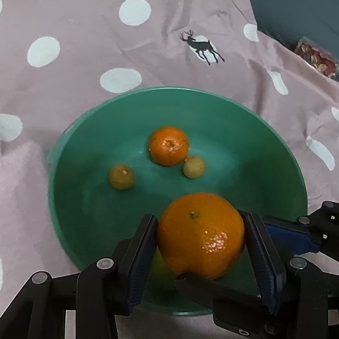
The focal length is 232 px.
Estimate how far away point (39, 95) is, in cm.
28.7
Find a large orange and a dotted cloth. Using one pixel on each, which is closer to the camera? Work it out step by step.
Large orange: at (201, 235), depth ≈ 9.6 cm
Dotted cloth: at (54, 34), depth ≈ 33.4 cm
Depths: 9.6 < 33.4
Answer: large orange
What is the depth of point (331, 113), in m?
0.454
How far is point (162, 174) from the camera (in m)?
0.255
